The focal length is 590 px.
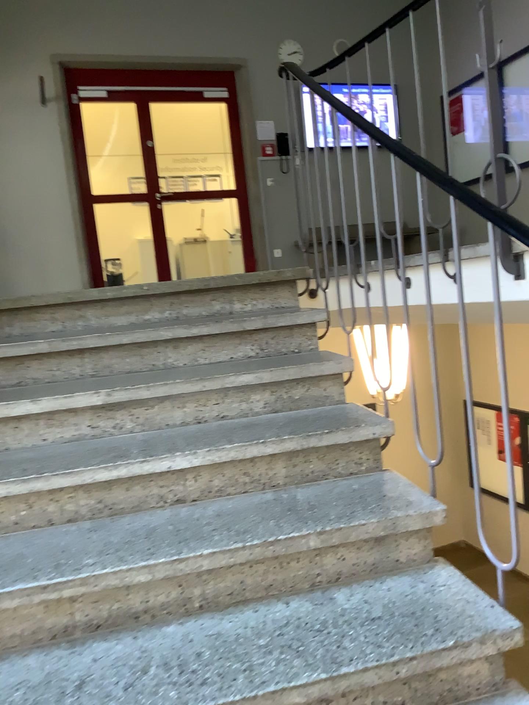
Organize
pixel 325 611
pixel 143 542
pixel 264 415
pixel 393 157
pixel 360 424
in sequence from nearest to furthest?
pixel 325 611, pixel 143 542, pixel 393 157, pixel 360 424, pixel 264 415

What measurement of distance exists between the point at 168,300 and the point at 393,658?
5.62 feet

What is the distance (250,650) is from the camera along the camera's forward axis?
1.25 m

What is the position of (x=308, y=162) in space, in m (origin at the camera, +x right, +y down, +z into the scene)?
(0.19, -0.75, 2.43)

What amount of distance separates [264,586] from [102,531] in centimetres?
45

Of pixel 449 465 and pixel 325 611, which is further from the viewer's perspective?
pixel 449 465

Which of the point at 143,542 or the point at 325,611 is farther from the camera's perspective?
the point at 143,542

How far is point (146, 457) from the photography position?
170 cm

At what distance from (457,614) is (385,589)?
0.18 m

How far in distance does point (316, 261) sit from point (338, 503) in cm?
124

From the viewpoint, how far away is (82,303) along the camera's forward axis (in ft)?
8.17

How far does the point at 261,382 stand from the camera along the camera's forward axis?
2.02 metres

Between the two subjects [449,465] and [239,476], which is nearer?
[449,465]

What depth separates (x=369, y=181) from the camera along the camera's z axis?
2.22 metres

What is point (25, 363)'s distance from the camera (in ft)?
7.20

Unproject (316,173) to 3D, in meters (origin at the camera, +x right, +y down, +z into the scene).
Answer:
(0.22, -0.70, 2.41)

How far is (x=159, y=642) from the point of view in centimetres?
132

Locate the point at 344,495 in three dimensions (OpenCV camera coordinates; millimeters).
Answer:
(228, 424, 1648)

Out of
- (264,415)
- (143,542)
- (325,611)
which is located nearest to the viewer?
(325,611)

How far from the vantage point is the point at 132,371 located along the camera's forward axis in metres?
2.10

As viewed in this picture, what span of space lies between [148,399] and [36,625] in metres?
0.78

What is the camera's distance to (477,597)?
4.50 feet

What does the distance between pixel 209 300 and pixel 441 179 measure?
1222 millimetres
